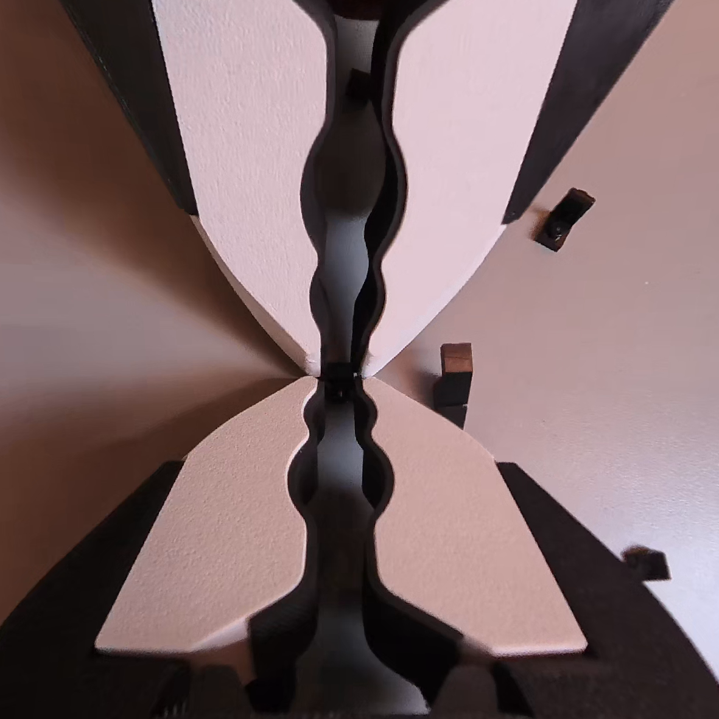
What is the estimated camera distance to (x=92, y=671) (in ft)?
0.183

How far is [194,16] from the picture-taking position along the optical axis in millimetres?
80

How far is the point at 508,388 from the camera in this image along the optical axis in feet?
0.491

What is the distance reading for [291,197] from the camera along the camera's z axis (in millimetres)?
99

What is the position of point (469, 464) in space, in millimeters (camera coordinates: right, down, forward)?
(21, 21, 94)

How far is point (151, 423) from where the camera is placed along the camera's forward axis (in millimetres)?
142

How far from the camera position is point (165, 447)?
0.462ft

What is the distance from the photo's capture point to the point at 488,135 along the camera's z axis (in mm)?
93

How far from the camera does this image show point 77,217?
0.155 meters

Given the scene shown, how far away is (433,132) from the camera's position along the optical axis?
0.092m

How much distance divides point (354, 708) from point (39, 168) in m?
0.188

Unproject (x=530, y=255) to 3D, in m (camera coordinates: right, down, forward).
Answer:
(0.052, -0.031, 0.159)

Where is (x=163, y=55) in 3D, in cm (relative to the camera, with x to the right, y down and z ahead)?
(-3.2, -4.7, 8.3)

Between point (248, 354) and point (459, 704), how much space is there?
4.45 inches
